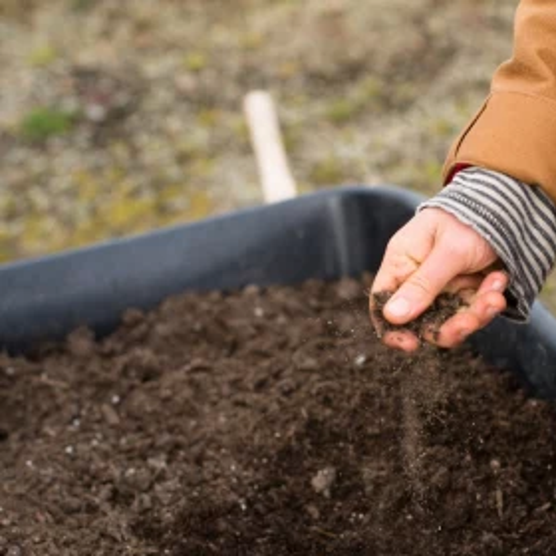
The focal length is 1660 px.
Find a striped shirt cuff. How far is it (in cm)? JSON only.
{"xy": [509, 229], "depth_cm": 114.9}
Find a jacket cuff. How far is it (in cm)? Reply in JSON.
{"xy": [551, 159], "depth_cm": 116.7}
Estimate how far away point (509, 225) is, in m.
1.148
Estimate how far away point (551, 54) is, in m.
1.187
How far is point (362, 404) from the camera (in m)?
1.407
